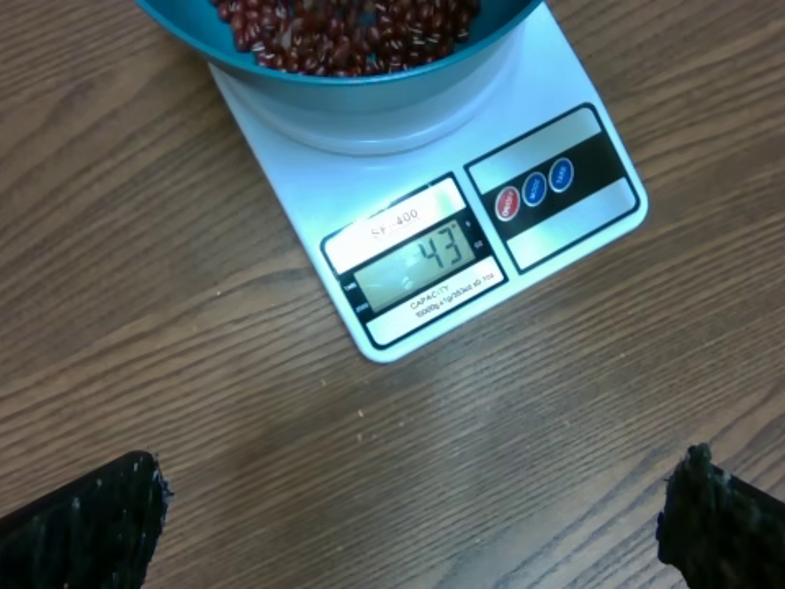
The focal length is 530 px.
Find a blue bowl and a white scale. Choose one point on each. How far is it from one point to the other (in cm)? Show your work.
Blue bowl: pixel (344, 95), depth ≈ 16.9 cm
White scale: pixel (448, 195), depth ≈ 23.6 cm
Difference in the image plane ≈ 4.1 cm
Depth difference = 23.6 - 16.9 = 6.7 cm
Straight-line distance = √(difference in the image plane² + depth difference²) = √(4.1² + 6.7²) = 7.9 cm
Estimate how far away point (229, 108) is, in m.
0.233
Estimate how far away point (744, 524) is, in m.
0.075
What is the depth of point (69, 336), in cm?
24.3
